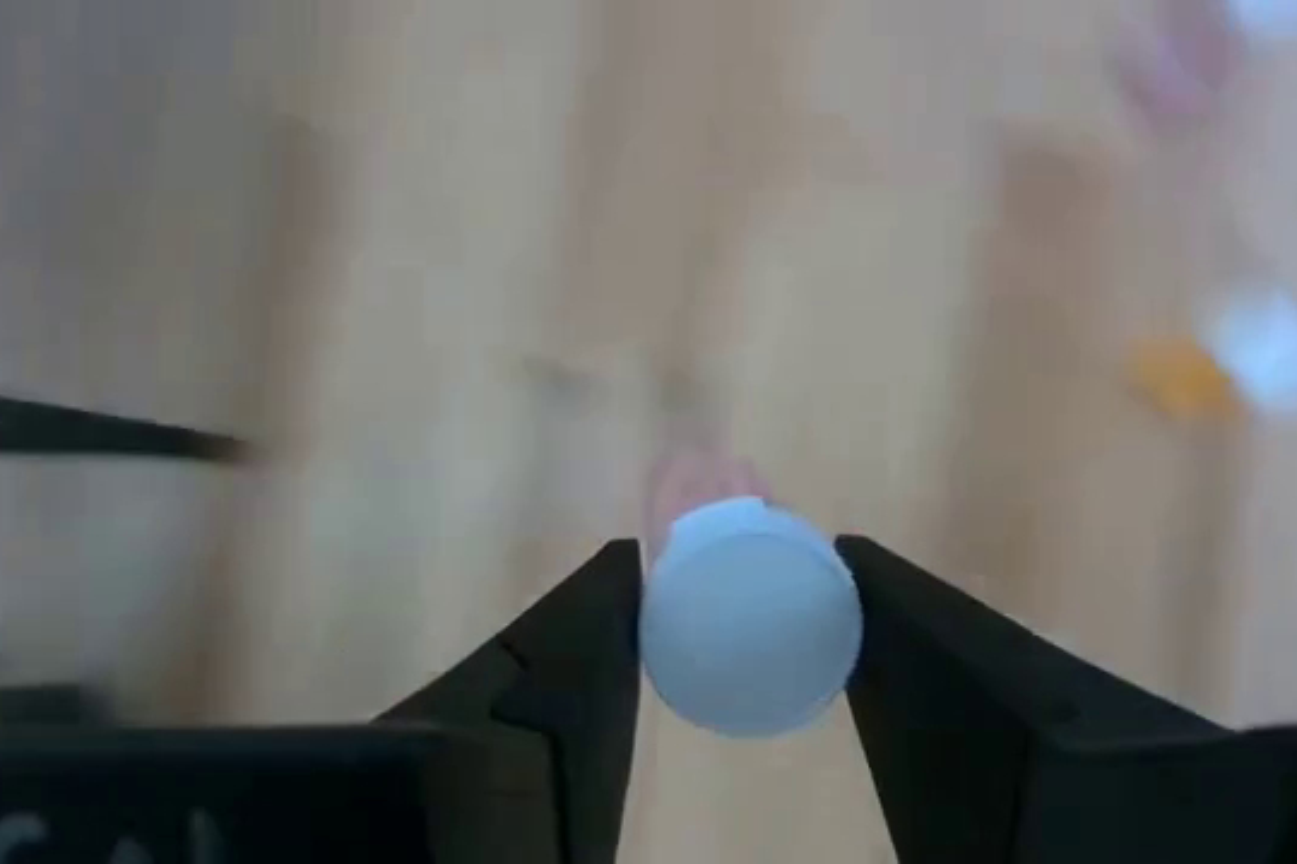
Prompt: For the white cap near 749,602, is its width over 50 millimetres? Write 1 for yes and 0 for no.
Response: 0

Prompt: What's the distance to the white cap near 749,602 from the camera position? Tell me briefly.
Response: Roughly 88 millimetres from the viewpoint.

